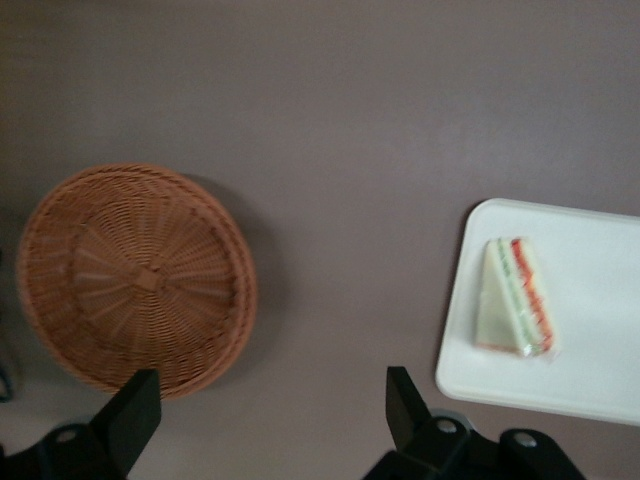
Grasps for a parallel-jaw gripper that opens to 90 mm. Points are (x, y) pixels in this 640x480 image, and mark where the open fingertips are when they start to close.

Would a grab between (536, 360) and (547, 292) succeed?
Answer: Yes

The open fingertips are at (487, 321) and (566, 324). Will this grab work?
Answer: Yes

